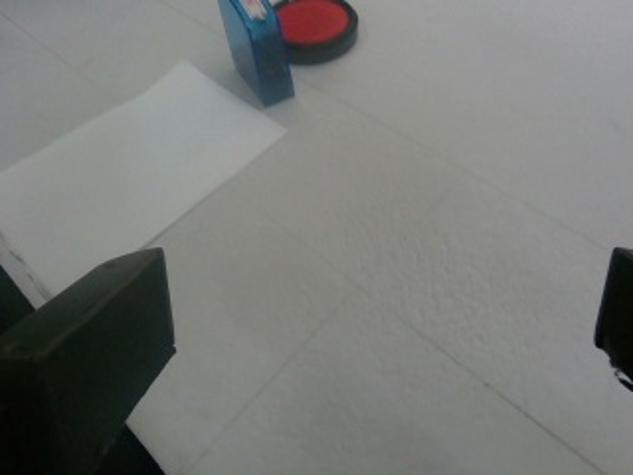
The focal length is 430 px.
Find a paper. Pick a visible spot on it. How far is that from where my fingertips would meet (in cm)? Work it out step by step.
Where the fingertips would meet: pixel (377, 261), depth ≈ 11.2 cm
Paper: pixel (90, 198), depth ≈ 23.8 cm
Ahead = object depth - fingertip depth = 23.8 - 11.2 = 12.6 cm
Right of the fingertips ≈ -15.0 cm
Down from the fingertips ≈ -2.8 cm
Straight-line distance = √(ahead² + right² + down²) = √(12.6² + (-15.0)² + (-2.8)²) = 19.8 cm
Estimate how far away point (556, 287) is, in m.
0.197
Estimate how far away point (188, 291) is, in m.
0.205
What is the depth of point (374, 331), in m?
0.191
